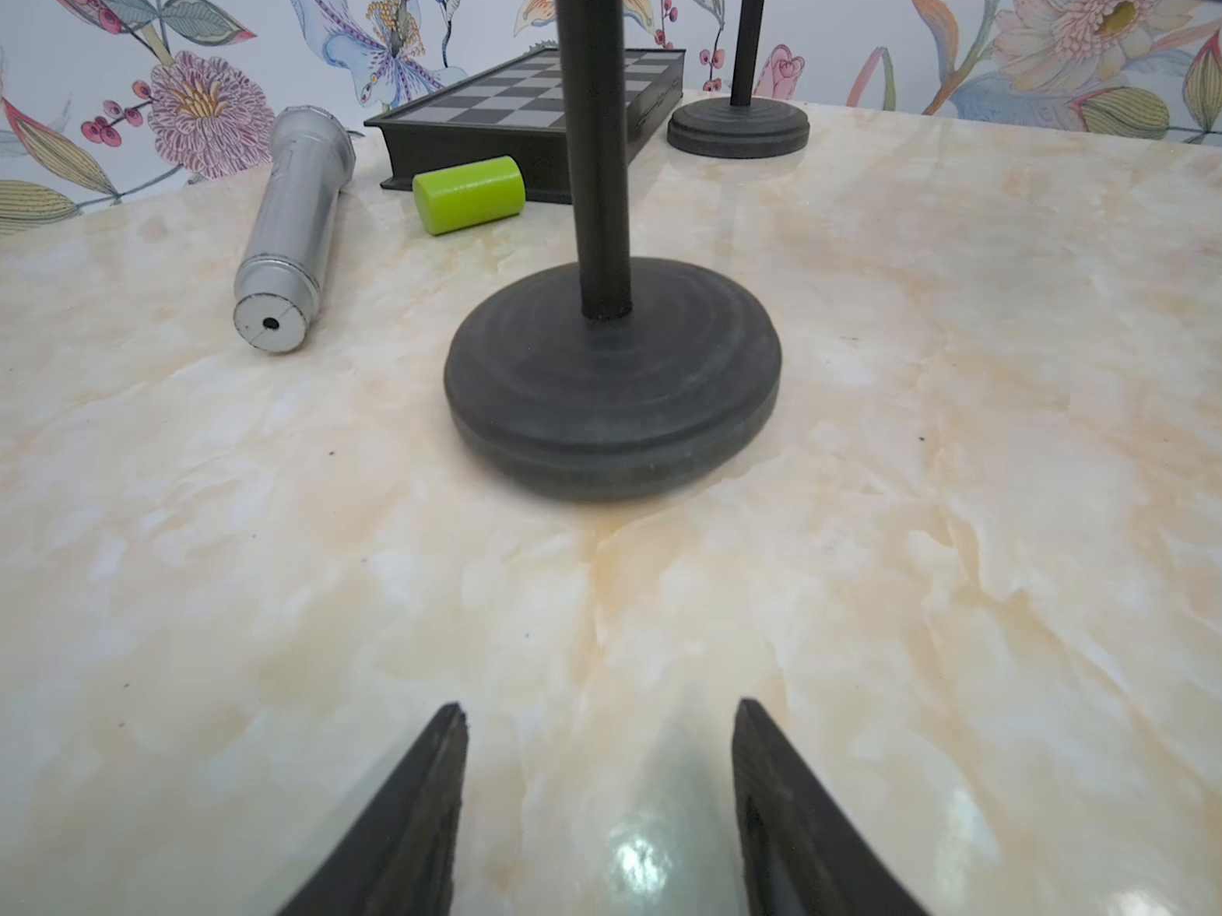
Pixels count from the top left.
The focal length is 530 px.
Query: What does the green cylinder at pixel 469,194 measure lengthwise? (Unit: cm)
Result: approx. 6.3 cm
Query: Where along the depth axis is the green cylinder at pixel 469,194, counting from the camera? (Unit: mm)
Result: approx. 299 mm
